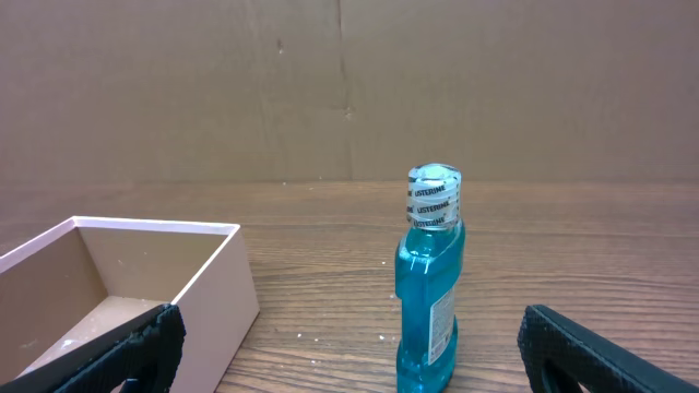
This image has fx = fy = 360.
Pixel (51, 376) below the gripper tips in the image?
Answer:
yes
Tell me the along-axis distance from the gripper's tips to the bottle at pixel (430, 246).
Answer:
about 10.5 centimetres
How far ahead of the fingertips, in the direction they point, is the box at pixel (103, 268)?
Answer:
about 23.5 centimetres
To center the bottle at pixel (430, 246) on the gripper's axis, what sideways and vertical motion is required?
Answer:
4.9 centimetres right and 4.2 centimetres down
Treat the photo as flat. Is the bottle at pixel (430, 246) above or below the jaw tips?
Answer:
above
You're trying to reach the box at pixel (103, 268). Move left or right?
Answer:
left
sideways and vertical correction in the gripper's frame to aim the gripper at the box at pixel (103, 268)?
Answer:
26.1 centimetres left and 15.5 centimetres down
